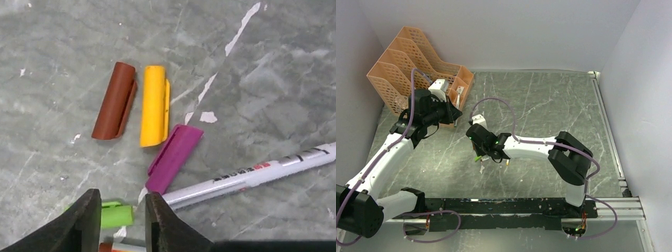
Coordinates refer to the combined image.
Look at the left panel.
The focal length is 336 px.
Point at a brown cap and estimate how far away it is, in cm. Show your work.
Location: (114, 100)
Edge pixels: (105, 139), (130, 64)
Size in pixels = sqrt((130 - 105)**2 + (139 - 64)**2) = 79 px
True size ~ 4.1 cm
Depth = focal length * true size / size in pixels = 336 * 4.1 / 79 = 17.4 cm
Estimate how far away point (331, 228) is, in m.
0.18
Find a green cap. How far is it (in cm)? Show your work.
Location: (116, 215)
Edge pixels: (117, 201), (117, 227)
Size in pixels = 227 - 201 = 26 px
True size ~ 1.4 cm
Depth = focal length * true size / size in pixels = 336 * 1.4 / 26 = 18.1 cm
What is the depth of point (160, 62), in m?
0.18
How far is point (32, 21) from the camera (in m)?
0.18
